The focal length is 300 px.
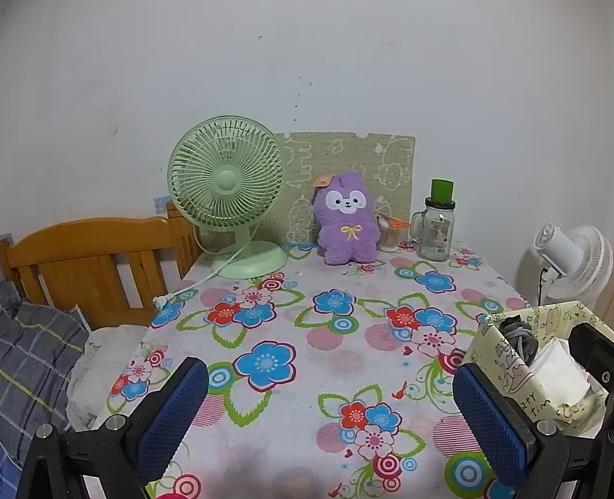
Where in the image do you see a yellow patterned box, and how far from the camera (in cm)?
[518,363], 20.8 cm

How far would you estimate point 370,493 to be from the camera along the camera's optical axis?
19.6cm

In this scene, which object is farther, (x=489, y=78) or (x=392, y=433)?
(x=489, y=78)

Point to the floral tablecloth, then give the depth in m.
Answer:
[316,353], 0.386 m

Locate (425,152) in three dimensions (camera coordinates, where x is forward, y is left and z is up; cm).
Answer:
(69.7, -30.3, 25.9)

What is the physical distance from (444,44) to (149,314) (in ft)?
3.742

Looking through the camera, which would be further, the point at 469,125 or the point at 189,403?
the point at 469,125

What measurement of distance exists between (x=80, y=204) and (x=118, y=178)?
0.177 meters

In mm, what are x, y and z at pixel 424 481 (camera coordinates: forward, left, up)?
(197, -107, -216)

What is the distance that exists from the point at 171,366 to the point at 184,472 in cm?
17.1

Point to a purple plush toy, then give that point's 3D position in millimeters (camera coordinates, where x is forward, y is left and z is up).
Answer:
(348,224), at (634, -88, 55)

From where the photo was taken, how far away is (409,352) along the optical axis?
0.376 metres

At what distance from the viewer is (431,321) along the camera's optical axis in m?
0.435

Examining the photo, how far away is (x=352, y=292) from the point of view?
53.4 cm

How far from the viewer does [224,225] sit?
545mm

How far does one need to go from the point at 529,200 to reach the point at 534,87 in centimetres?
37.6

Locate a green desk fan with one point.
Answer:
(230, 195)

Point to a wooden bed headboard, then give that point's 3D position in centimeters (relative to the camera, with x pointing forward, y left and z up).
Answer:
[86,267], at (73.7, 69.4, -3.7)

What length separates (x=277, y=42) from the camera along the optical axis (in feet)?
1.933

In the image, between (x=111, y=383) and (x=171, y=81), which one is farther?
(x=171, y=81)

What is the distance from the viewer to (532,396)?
7.02 inches

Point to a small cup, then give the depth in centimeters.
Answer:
[391, 238], 69.4 centimeters

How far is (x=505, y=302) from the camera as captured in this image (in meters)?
0.468
